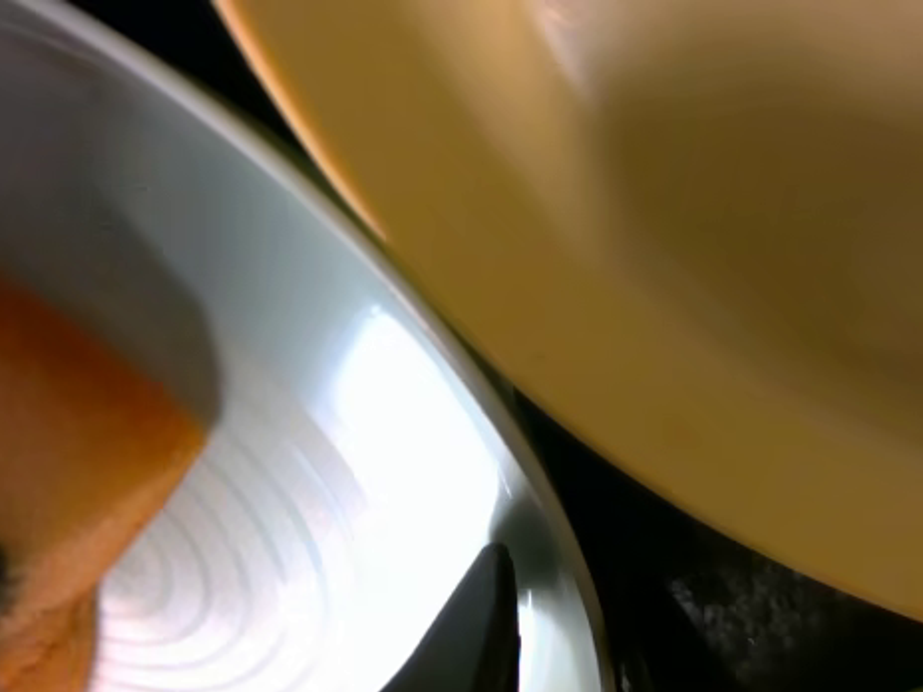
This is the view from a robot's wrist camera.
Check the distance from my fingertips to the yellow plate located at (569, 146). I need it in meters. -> 0.06 meters.
